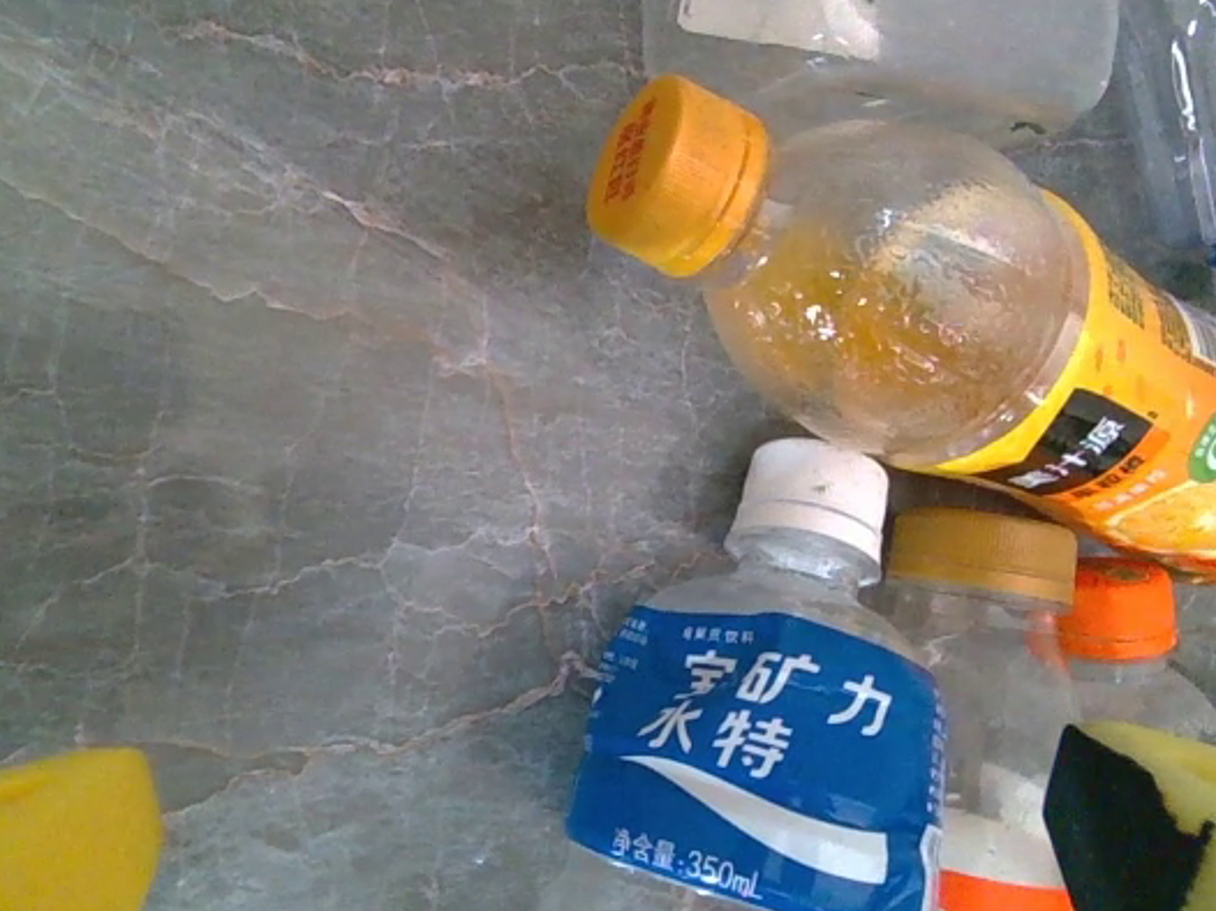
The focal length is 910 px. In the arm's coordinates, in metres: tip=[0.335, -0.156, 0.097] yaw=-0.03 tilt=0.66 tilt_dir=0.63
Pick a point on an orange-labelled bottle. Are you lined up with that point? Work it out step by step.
Orange-labelled bottle: at (990, 354)
Where the gripper would land if lowered vertically: (364, 601)
Gap right in the picture ≈ 0.097 m
Gap up in the picture ≈ 0.043 m
Picture right, in the arm's axes = (cos(yaw), sin(yaw)) = (cos(-0.03), sin(-0.03)) = (1.000, -0.030)
Picture up, in the arm's axes = (-sin(yaw), cos(yaw)) = (0.030, 1.000)
Move = gap right · picture right + gap up · picture up = 0.097 · (1.000, -0.030) + 0.043 · (0.030, 1.000) = (0.098, 0.040) m
Target = tip + move = (0.335, -0.156) + (0.098, 0.040) = (0.433, -0.116) m
Distance to move = √(0.098² + 0.040²) = 0.106 m
Lined up (within 0.02 m)? 0.106 ≥ 0.02, so no
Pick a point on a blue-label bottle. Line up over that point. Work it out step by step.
Blue-label bottle: at (750, 757)
Where the gripper would land if lowered vertically: (364, 601)
Gap right in the picture ≈ 0.048 m
Gap up in the picture ≈ -0.022 m
Picture right, in the arm's axes = (cos(yaw), sin(yaw)) = (cos(-0.03), sin(-0.03)) = (1.000, -0.030)
Picture up, in the arm's axes = (-sin(yaw), cos(yaw)) = (0.030, 1.000)
Move = gap right · picture right + gap up · picture up = 0.048 · (1.000, -0.030) + (-0.022) · (0.030, 1.000) = (0.047, -0.023) m
Target = tip + move = (0.335, -0.156) + (0.047, -0.023) = (0.382, -0.179) m
Distance to move = √(0.047² + (-0.023)²) = 0.052 m
Lined up before moving (within 0.02 m)? 0.052 ≥ 0.02, so no
